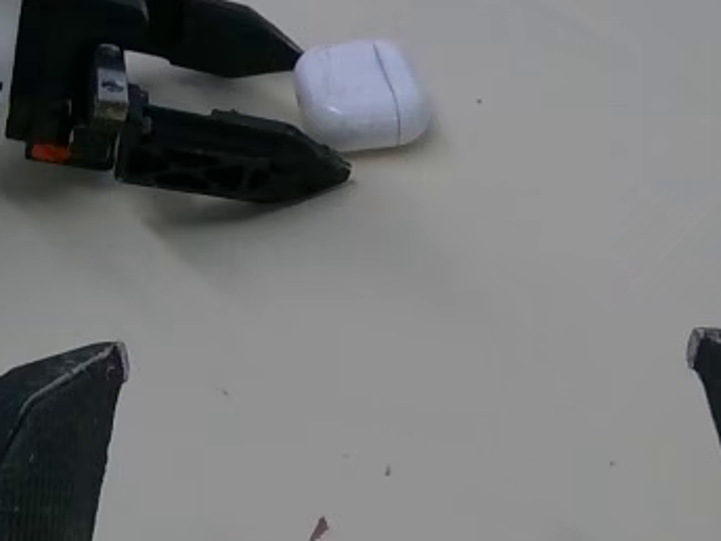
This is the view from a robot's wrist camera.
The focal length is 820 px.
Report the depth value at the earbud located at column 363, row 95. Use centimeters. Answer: Depth: 28.8 cm.
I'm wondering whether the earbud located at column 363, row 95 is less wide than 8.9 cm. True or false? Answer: True.
